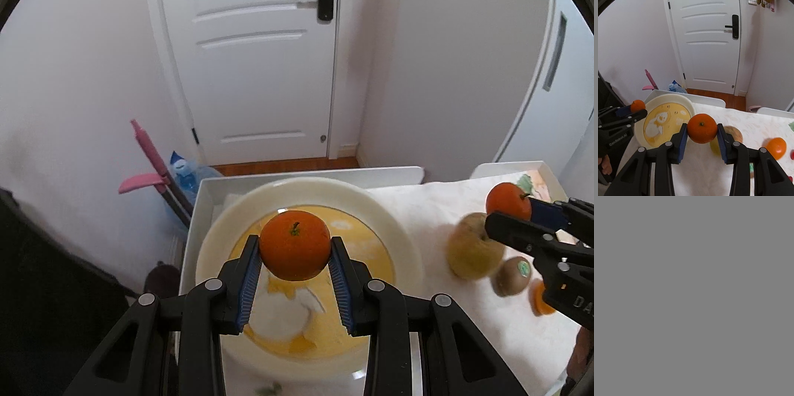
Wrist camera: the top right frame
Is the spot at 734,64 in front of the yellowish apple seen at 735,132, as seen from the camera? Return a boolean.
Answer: False
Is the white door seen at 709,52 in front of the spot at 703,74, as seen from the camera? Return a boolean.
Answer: True
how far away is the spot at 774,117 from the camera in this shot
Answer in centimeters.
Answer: 21.0
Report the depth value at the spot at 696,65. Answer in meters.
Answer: 1.169
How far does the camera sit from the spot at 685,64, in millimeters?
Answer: 1206
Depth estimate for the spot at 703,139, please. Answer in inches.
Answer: 3.8
